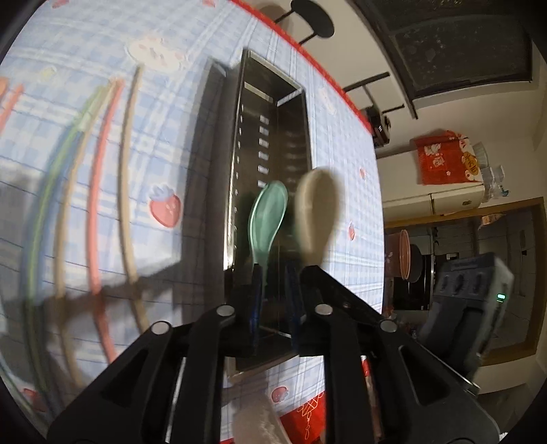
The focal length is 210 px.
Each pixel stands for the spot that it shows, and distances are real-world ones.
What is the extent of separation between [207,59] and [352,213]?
32.8 cm

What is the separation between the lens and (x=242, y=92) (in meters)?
0.15

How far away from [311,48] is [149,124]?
48.84 inches

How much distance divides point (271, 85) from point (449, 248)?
4015 mm

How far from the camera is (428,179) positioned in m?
1.35

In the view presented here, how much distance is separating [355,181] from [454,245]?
379.9 cm

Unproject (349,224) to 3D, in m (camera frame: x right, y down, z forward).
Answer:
(0.128, 0.008, 0.342)

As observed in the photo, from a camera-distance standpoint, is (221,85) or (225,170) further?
(221,85)

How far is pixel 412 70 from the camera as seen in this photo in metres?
0.98

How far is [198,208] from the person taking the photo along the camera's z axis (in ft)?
0.51

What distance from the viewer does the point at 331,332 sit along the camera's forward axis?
6.3 cm

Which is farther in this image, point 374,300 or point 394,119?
point 394,119

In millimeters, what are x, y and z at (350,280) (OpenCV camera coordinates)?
(129, 102, 326)

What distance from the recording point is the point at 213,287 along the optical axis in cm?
13.5

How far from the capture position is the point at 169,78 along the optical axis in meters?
0.14

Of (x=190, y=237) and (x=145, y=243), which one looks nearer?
(x=145, y=243)

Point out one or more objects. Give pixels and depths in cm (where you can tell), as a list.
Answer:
- steel utensil holder (273, 102): 23.8 cm
- beige spoon (316, 204)
- green spoon (268, 218)

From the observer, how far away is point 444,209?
4.786ft
